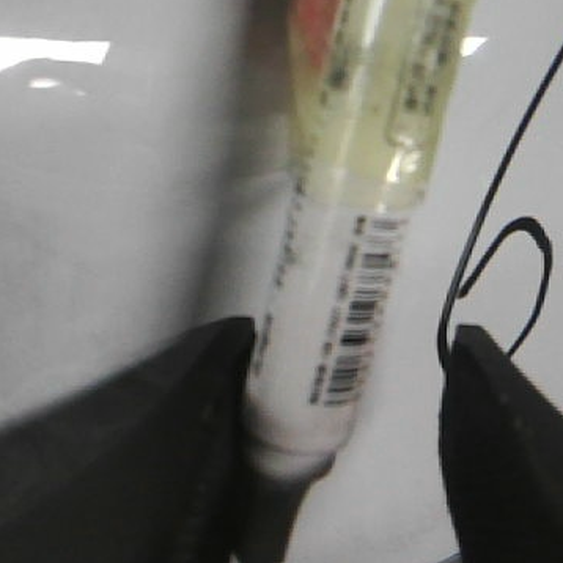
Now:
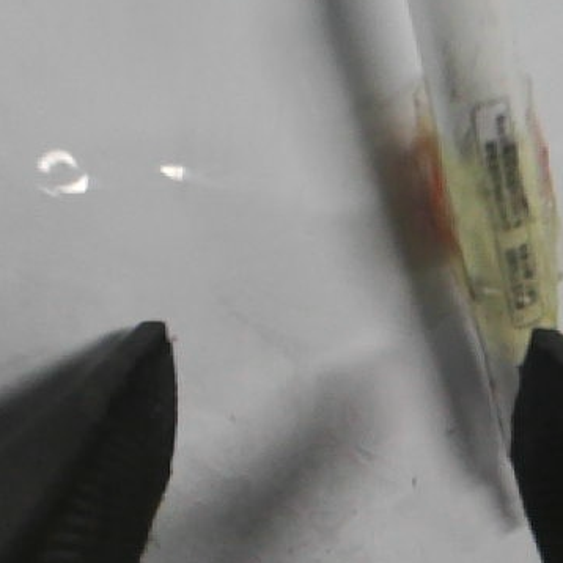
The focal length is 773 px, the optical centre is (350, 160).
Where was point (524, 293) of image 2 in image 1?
moved
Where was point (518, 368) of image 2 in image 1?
on the gripper
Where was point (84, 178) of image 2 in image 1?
out of view
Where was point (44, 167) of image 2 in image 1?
out of view
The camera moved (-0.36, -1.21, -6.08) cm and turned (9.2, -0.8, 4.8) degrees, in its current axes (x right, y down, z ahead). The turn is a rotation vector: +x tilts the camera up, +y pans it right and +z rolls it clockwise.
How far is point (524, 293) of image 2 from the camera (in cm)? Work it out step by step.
Match in image 1: it moved, so can't triangulate
Estimated depth ≈ 14.4 cm
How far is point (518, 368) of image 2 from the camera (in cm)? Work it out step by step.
Match in image 1: it moves with the camera, so can't triangulate
Estimated depth ≈ 10.0 cm
